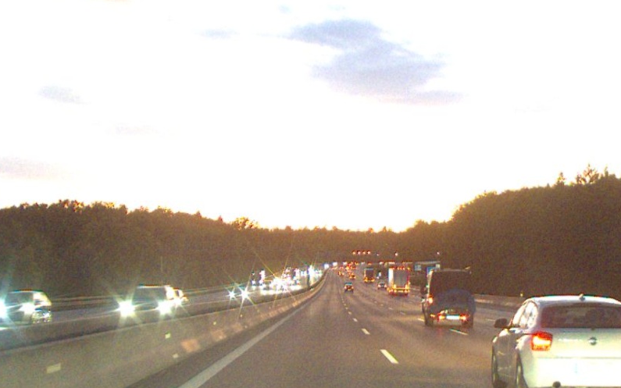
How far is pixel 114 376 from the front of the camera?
18419 mm

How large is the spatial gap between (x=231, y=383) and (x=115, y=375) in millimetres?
1791

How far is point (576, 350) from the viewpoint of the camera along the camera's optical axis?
1515 cm

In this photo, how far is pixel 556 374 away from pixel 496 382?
4.32 meters

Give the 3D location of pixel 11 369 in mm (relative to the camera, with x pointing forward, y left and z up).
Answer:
(13165, 3121, -1749)

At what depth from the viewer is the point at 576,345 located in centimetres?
1493

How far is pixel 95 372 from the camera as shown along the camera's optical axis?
57.4 ft

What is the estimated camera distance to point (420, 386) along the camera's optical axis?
746 inches

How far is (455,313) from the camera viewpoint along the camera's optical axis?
51250 mm

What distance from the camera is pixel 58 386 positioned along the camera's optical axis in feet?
49.5

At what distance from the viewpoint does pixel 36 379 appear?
1416 centimetres

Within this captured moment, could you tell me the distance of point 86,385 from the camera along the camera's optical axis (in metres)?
16.4

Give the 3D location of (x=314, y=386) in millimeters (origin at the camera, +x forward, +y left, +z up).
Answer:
(19115, -61, -2796)

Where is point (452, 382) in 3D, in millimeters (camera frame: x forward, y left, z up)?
(19474, -2214, -2810)
